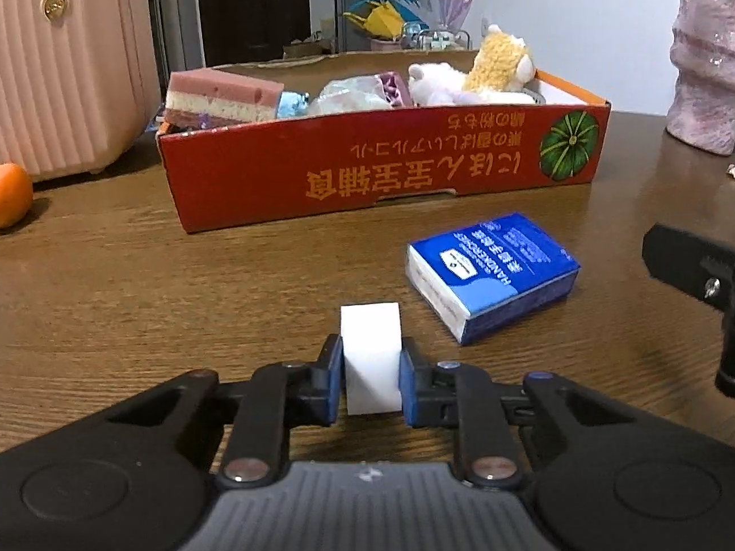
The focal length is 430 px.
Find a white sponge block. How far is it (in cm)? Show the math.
Pixel: (369, 329)
Endpoints: (368, 304), (376, 413)
Size in pixels = √((376 - 368)² + (413 - 304)²) = 109 px
Physical size ≈ 3.8 cm
Depth = focal length · physical size / size in pixels = 430 · 3.8 / 109 = 15.0 cm
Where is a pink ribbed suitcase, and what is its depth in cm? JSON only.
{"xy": [38, 68], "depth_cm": 27.3}
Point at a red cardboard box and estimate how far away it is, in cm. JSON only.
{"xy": [234, 175], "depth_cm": 25.0}
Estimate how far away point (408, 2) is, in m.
1.931
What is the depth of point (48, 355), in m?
0.174
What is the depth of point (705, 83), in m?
0.380
